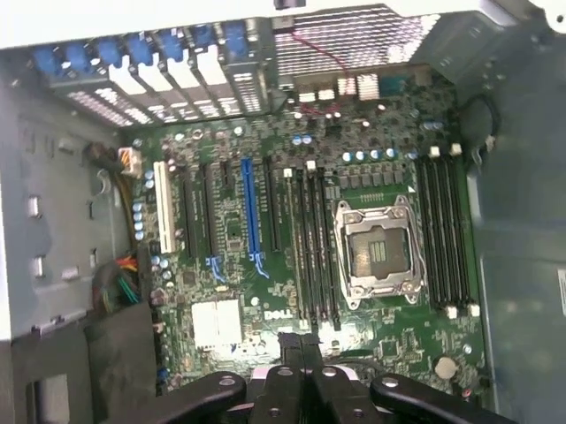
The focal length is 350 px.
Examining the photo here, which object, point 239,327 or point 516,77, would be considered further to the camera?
point 239,327

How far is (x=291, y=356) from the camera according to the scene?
0.118 meters

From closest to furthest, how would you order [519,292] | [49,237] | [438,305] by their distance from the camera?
[49,237], [519,292], [438,305]

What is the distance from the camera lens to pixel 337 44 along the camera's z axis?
255 mm

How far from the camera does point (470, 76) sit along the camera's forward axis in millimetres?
272

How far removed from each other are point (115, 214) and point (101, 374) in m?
0.143

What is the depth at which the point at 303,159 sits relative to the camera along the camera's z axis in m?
0.335

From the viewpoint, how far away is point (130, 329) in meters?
0.273

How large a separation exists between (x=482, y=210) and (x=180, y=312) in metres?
0.297

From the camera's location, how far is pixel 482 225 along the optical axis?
316 millimetres

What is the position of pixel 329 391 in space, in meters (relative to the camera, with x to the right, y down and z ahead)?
(0.012, 0.045, 0.089)

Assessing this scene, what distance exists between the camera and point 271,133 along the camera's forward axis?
0.338 m

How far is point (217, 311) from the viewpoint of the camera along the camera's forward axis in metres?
0.325

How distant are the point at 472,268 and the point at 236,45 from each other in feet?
0.930

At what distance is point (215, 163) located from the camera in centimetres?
33.8

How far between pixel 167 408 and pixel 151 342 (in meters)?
0.252

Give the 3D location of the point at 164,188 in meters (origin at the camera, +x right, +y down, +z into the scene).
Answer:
(-0.110, -0.026, 0.325)

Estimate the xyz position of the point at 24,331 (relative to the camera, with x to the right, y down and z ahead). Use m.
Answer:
(-0.151, 0.068, 0.201)

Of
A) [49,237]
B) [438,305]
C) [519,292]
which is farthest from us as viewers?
[438,305]

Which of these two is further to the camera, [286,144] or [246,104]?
[286,144]

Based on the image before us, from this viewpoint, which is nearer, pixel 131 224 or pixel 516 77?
pixel 516 77

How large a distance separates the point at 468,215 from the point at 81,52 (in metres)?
0.340

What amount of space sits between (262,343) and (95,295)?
0.152 m
